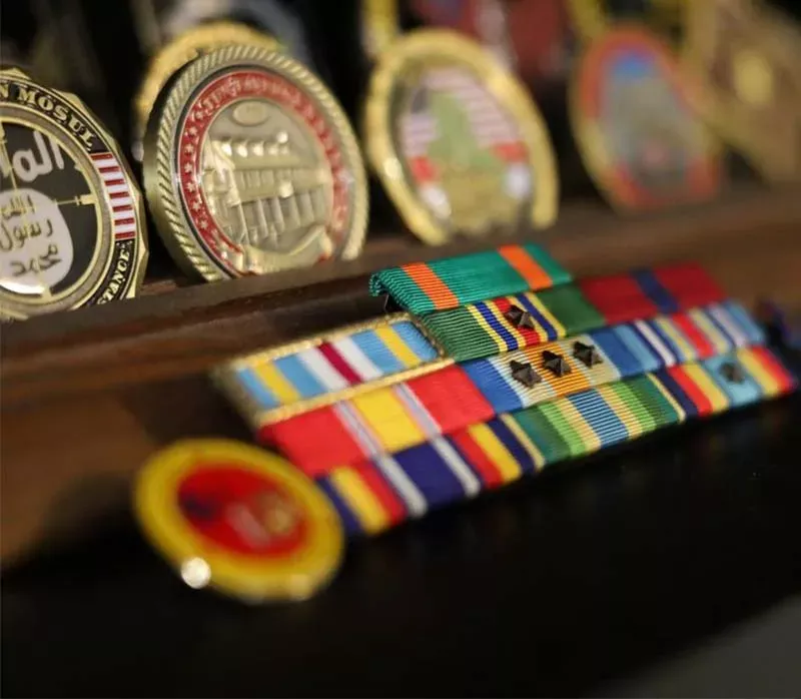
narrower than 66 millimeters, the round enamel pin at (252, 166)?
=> yes
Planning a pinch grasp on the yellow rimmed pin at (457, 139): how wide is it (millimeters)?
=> 45 millimeters
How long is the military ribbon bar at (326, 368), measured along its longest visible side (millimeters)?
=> 33 millimeters
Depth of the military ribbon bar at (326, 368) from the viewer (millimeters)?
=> 228 millimeters
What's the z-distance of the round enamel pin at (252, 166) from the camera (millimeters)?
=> 255 millimeters
